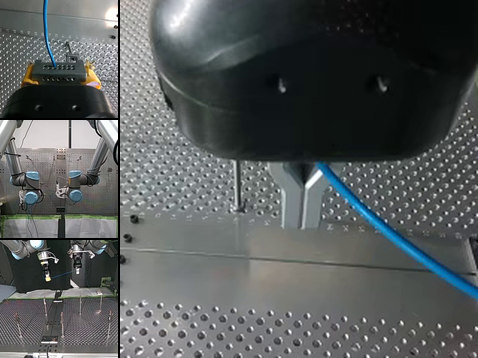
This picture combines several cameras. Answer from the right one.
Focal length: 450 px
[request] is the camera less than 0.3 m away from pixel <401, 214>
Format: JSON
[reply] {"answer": false}
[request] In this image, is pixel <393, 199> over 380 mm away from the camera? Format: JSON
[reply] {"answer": true}
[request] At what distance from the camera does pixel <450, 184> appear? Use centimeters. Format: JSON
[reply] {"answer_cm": 64.8}
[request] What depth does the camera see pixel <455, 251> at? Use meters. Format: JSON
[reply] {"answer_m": 0.568}
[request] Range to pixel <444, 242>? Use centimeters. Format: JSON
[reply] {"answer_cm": 57.6}
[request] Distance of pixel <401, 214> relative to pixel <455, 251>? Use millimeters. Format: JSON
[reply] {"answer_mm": 79}
